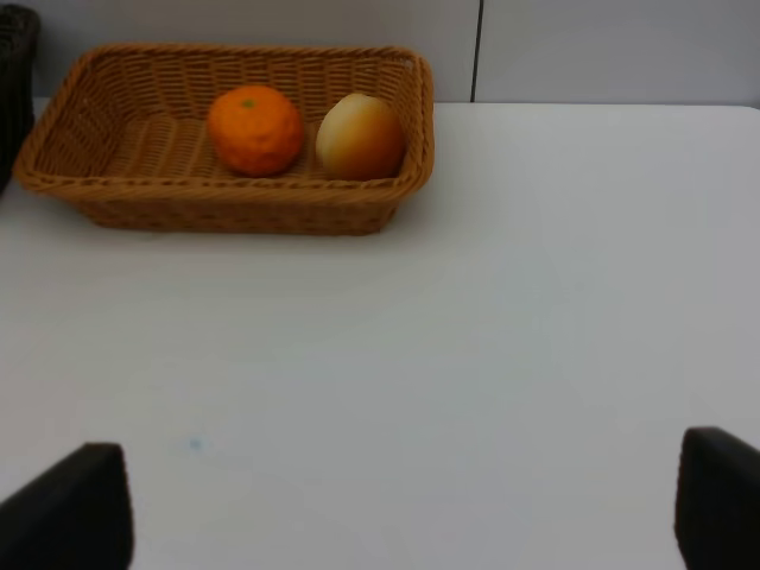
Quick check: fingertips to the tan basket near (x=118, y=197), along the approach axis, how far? 383 millimetres or so.
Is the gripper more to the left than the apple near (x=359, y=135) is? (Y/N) N.
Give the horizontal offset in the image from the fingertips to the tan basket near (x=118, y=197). 182 millimetres left, more or less.
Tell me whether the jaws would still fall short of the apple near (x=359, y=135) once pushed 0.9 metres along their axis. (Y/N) N.
